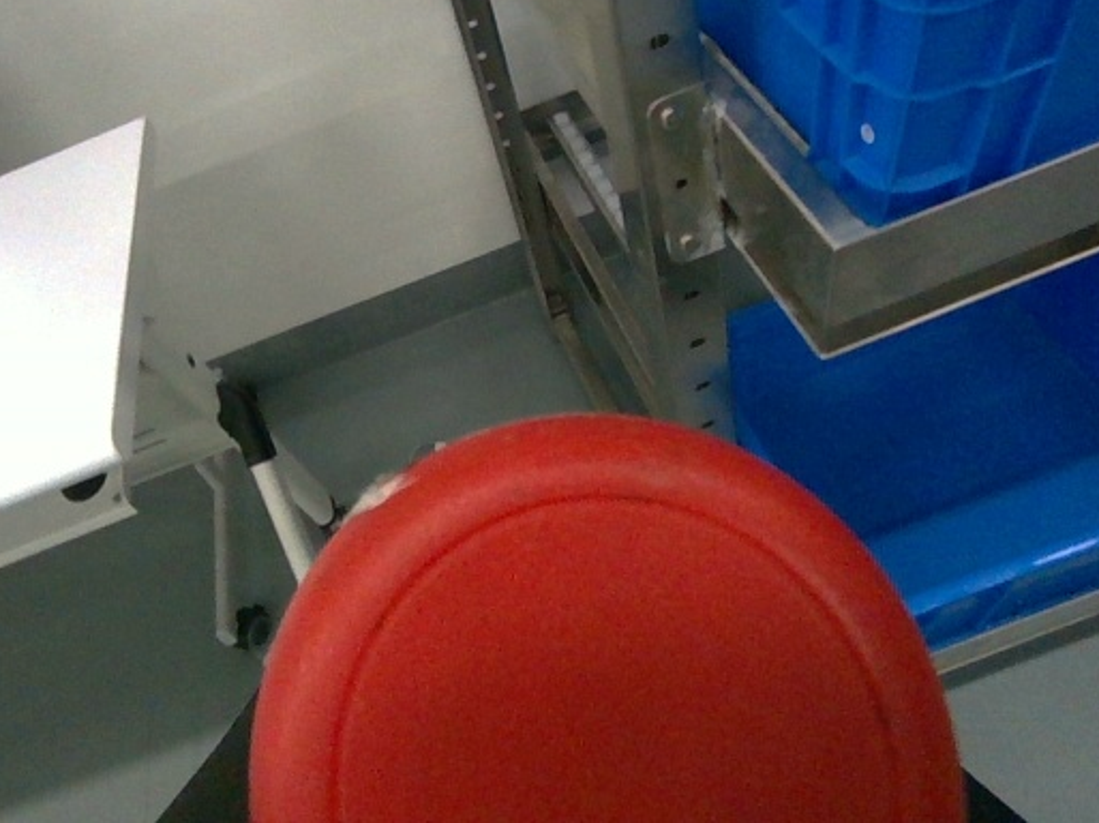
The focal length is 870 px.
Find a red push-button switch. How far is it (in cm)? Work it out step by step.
Pixel: (600, 641)
Edges: (285, 618), (911, 618)
Span in pixels = 911 - 285 = 626 px
Actual span ≈ 5.3 cm
Depth = focal length × actual span / span in pixels = 870 × 5.3 / 626 = 7.4 cm
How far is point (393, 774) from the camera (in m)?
0.067
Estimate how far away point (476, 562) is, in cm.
7.1
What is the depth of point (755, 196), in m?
0.497
